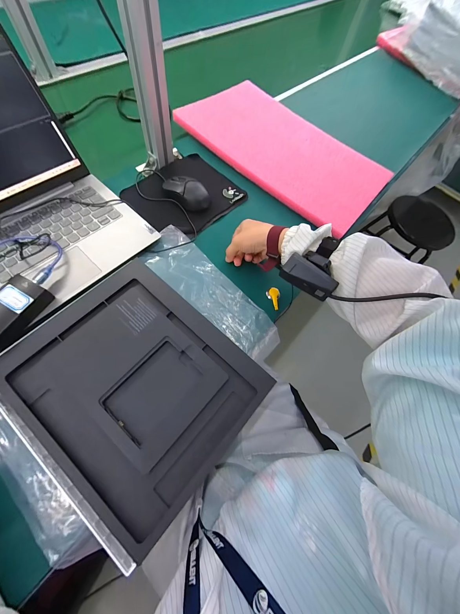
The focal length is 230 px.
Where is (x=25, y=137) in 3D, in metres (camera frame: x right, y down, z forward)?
(-0.345, -0.286, 0.385)

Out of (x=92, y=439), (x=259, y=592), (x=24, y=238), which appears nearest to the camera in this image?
(x=259, y=592)

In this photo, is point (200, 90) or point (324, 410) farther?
point (324, 410)

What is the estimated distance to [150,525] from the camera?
253mm

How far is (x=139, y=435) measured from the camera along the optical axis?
0.286 meters

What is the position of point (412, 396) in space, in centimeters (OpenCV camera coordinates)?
(16.5, 8.1, 20.6)

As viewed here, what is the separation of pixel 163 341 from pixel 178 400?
0.084 m

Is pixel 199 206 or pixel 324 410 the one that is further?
pixel 324 410

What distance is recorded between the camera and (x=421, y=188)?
40.80 inches

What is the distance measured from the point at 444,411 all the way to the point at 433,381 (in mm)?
23

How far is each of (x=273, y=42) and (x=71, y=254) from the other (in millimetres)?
1205

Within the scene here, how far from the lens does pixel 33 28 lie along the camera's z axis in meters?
0.534

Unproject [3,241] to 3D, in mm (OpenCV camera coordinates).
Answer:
(-370, -107, 373)

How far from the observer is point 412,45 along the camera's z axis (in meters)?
0.911

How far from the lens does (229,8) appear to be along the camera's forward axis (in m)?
1.224

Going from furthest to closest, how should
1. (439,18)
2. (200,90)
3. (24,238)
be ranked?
(439,18) → (200,90) → (24,238)

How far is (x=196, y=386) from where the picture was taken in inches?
12.44

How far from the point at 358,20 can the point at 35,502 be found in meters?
2.692

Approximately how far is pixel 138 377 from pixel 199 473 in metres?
0.143

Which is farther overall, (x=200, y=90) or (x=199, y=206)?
(x=200, y=90)

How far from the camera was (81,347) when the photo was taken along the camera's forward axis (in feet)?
1.012

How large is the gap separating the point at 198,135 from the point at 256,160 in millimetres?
150

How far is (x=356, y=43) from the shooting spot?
1567mm
